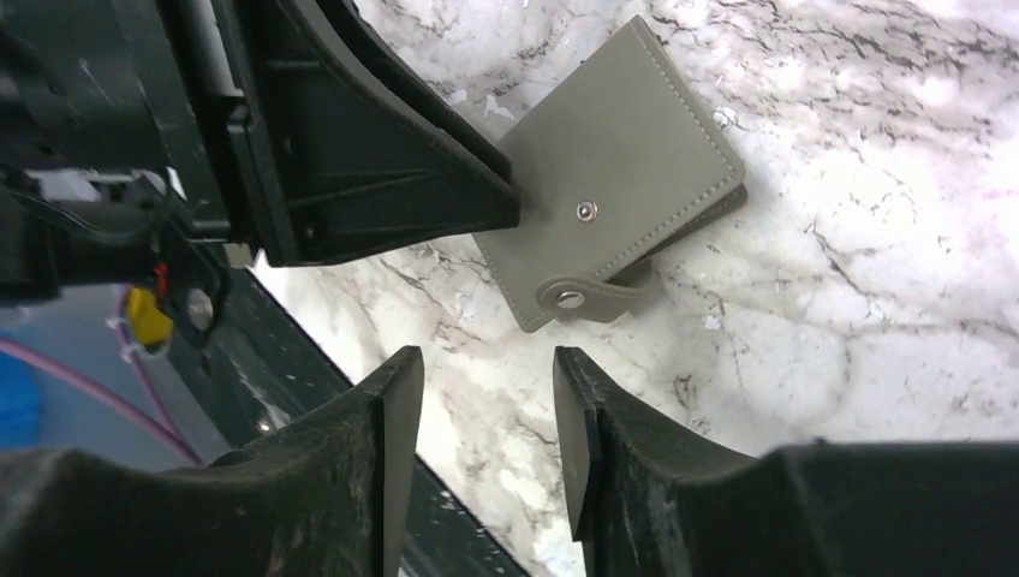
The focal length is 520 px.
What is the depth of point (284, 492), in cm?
5.4
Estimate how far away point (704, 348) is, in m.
0.194
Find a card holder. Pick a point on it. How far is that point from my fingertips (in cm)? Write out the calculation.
Where the fingertips would meet: at (489, 356), depth ≈ 14.9 cm
Card holder: at (627, 165), depth ≈ 17.8 cm
Forward = object depth - fingertip depth = 17.8 - 14.9 = 2.9 cm
Right of the fingertips ≈ 4.6 cm
Down from the fingertips ≈ -6.2 cm
Straight-line distance = √(forward² + right² + down²) = √(2.9² + 4.6² + (-6.2)²) = 8.2 cm
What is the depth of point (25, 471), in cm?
3.2
